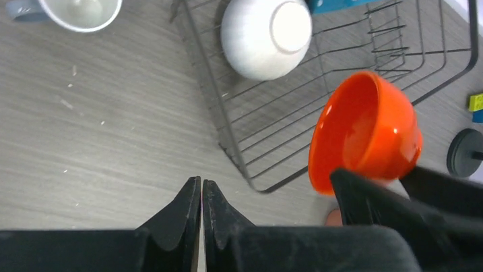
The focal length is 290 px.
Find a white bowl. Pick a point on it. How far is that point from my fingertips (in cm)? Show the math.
Where the fingertips would meet: at (199, 184), depth ~ 14.9 cm
White bowl: at (265, 23), depth ~ 31.7 cm
Forward = object depth - fingertip depth = 31.7 - 14.9 = 16.8 cm
Right of the fingertips ~ 6.9 cm
Down from the fingertips ~ -15.5 cm
Total distance = sqrt(forward**2 + right**2 + down**2) = sqrt(16.8**2 + 6.9**2 + (-15.5)**2) = 23.9 cm
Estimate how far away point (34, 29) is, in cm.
31.2
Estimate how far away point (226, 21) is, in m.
0.348
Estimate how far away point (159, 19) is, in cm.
35.7
